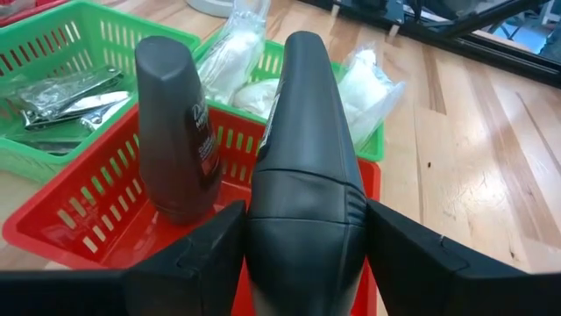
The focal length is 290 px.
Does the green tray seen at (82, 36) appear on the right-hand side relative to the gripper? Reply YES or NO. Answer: NO.
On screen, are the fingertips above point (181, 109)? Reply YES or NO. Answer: NO.
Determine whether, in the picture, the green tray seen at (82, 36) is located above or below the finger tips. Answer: Above.
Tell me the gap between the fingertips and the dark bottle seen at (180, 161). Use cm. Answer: 6.5
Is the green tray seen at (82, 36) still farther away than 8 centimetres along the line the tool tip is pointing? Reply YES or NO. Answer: YES.
